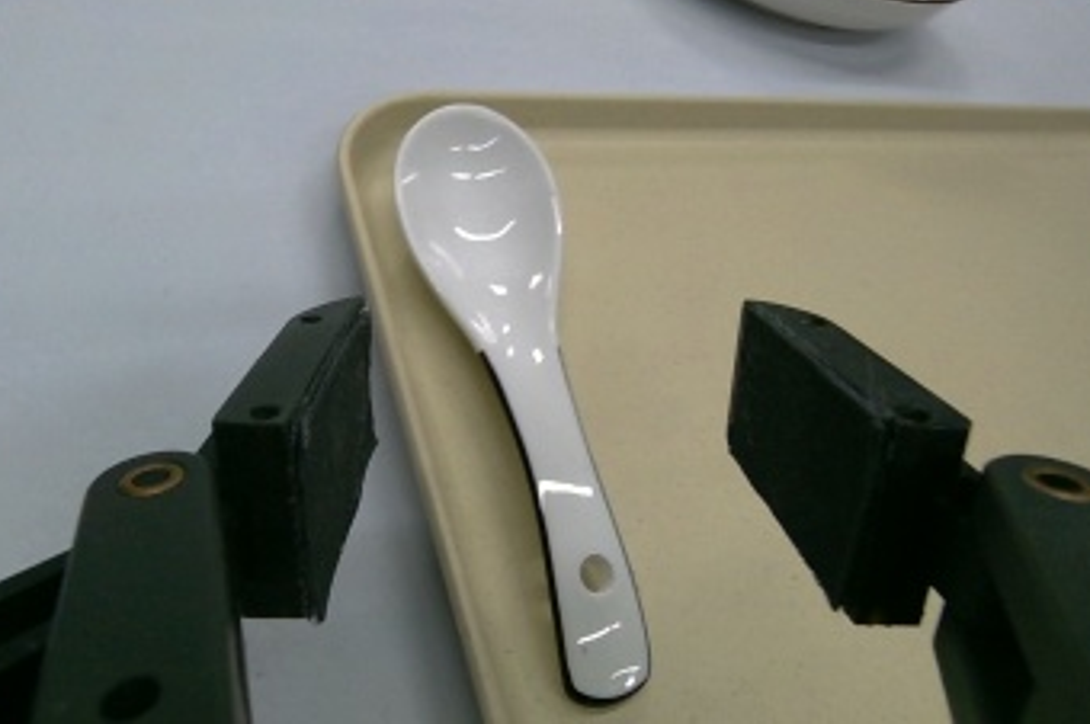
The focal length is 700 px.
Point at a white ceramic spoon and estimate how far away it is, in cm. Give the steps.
Location: (476, 197)
Edges: (444, 111), (647, 671)
Span in pixels = sqrt((647 - 444)^2 + (671 - 111)^2) = 596 px
True span: about 13.2 cm
Distance = focal length * true span / span in pixels = 700 * 13.2 / 596 = 15.5 cm
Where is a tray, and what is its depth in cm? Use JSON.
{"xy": [953, 225], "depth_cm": 24.3}
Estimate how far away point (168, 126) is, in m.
0.19
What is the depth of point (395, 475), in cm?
14.2
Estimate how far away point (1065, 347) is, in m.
0.22
